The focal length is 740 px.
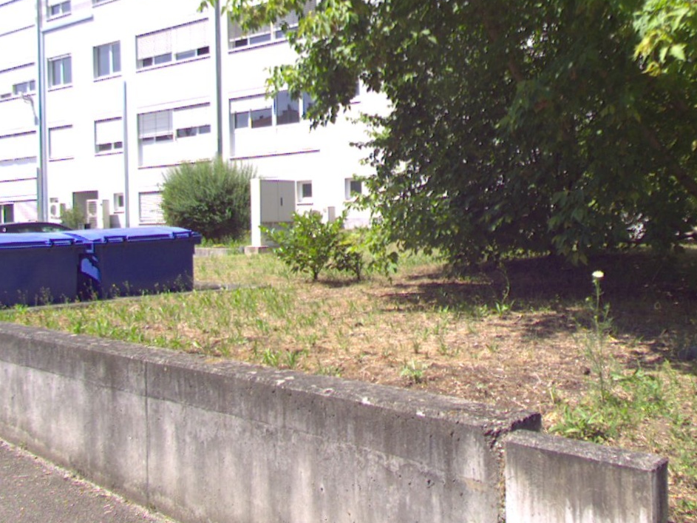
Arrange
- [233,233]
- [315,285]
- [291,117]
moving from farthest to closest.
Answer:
[291,117] > [233,233] > [315,285]

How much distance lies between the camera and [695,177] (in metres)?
5.06

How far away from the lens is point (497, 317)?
15.9ft

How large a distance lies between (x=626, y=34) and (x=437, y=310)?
7.01 feet

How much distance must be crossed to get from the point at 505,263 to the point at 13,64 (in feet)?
113

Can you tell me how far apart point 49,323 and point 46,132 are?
101ft

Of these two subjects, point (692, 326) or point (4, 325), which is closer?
point (692, 326)

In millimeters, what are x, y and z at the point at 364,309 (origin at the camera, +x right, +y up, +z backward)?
(125, -350, -5585)

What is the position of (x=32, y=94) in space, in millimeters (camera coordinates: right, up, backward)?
(-16459, 8535, -39083)

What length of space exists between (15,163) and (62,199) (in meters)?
4.50

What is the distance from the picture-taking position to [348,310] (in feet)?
18.6

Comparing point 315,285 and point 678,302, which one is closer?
point 678,302

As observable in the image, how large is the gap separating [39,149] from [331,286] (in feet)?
98.3

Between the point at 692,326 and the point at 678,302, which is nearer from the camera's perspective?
the point at 692,326

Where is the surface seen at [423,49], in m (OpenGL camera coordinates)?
(0.60, 1.63, -5.72)

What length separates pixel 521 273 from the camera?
842 centimetres

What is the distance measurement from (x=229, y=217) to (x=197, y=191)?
3.84 ft

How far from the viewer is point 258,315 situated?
538 cm

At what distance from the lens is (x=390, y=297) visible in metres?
6.44

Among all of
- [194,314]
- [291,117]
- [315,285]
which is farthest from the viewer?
[291,117]

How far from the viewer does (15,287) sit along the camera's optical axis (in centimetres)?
670

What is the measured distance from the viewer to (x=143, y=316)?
17.1 feet

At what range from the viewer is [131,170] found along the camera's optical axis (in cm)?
2997
